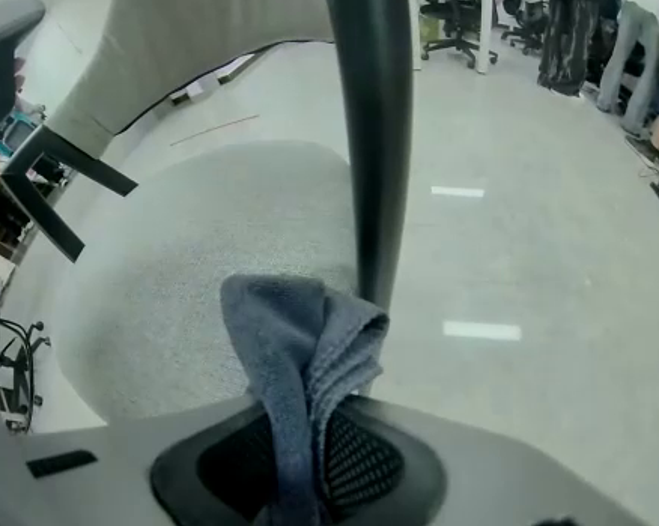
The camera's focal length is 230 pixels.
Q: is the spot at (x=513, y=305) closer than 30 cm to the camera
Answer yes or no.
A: No.
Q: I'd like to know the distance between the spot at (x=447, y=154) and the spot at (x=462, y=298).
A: ~63.4 cm.
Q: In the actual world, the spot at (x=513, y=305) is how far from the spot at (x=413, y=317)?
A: ~30.3 cm.
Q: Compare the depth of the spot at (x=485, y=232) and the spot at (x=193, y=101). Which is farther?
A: The spot at (x=193, y=101).
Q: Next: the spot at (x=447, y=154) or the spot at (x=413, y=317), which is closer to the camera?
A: The spot at (x=413, y=317).
